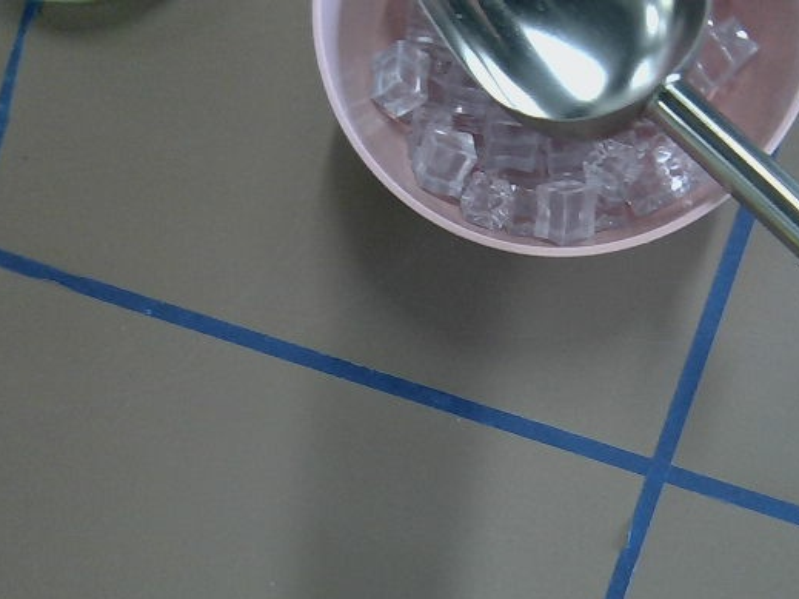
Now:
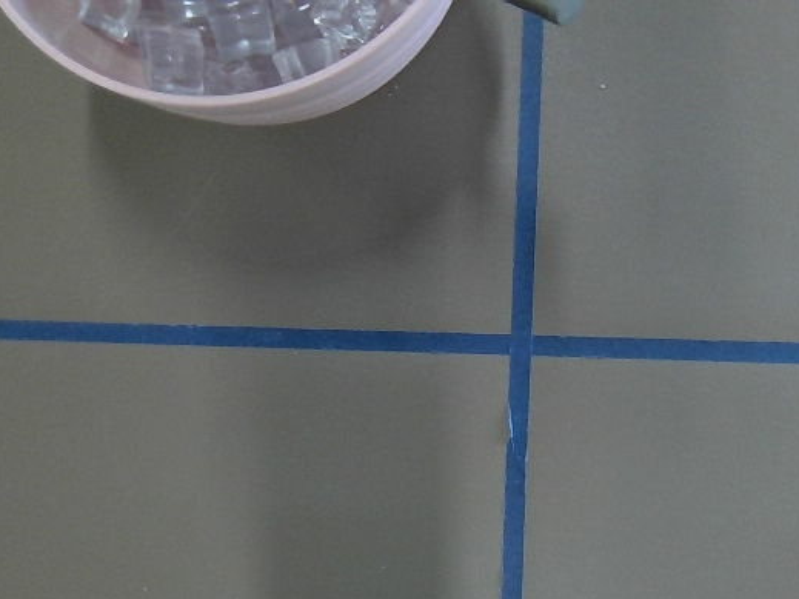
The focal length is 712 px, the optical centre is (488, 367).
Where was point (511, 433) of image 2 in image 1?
[628, 544]
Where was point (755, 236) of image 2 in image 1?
out of view
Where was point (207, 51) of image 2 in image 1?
[478, 159]
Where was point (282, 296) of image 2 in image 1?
[460, 366]
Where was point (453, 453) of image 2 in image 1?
[571, 546]
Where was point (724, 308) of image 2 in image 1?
out of view
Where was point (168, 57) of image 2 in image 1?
[438, 152]
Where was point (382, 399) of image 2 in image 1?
[523, 482]
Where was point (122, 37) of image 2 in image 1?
[396, 115]
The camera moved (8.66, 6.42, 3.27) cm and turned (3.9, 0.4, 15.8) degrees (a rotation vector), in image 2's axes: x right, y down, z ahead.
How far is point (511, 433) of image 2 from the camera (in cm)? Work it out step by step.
Same point in image 1: (628, 544)
Lens distortion: small
With the camera's turn undone = (628, 544) rotated by (-3.9, -0.4, -15.8) degrees = (676, 550)
Shift in x = 676 − 511 = 165 px
Pixels from centre = 676 − 488 = 188 px
Depth = (focal length × move right − pixels from centre × move ahead) ÷ shift = (712 × 8.66 − 188 × 3.27) ÷ 165 = (6165.92 − 614.76) ÷ 165 = 5551.16 ÷ 165 = 33.6 cm
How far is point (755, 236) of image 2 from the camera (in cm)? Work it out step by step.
Same point in image 1: out of view, so can't triangulate
Depth by eye ≈ 33.4 cm
